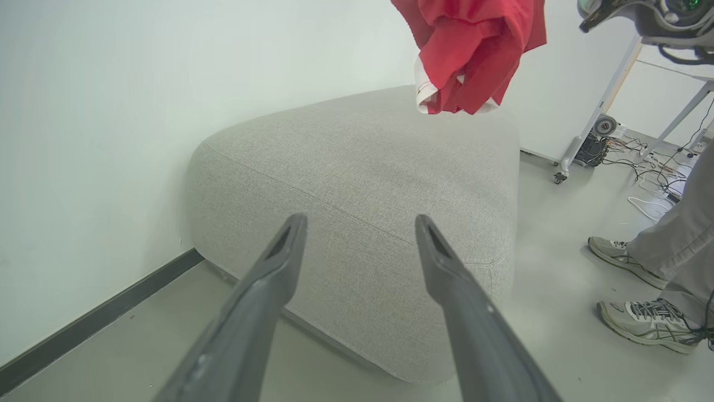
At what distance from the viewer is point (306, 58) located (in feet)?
2.16

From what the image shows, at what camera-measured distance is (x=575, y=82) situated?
1.50m

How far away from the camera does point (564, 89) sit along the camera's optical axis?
5.030 feet

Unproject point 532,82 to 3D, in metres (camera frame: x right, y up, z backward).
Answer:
(1.055, 0.790, -1.600)

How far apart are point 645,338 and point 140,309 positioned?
3.890 ft

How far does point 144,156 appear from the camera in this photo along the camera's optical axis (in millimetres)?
426

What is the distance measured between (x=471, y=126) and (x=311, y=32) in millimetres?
445

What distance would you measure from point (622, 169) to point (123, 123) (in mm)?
3070

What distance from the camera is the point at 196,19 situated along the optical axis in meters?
0.41

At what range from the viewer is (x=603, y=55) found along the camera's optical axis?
4.515 ft

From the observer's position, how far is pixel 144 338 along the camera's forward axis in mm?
469

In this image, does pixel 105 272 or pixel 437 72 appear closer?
pixel 437 72

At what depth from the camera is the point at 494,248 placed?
1.133 feet

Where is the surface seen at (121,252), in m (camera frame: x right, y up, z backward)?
(-0.409, -0.066, -0.453)

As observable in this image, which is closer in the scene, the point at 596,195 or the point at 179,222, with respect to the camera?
the point at 179,222

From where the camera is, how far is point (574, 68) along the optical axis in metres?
1.47

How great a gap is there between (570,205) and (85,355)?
1.80 metres

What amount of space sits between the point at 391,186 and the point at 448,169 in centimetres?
12.4

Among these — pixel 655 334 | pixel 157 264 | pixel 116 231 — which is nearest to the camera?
pixel 116 231

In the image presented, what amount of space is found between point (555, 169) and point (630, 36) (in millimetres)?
791

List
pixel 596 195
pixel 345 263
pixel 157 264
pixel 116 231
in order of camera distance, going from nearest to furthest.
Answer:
1. pixel 345 263
2. pixel 116 231
3. pixel 157 264
4. pixel 596 195

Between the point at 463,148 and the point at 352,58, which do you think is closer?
the point at 463,148

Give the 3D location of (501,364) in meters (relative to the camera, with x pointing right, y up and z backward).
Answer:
(0.035, -0.037, -0.066)
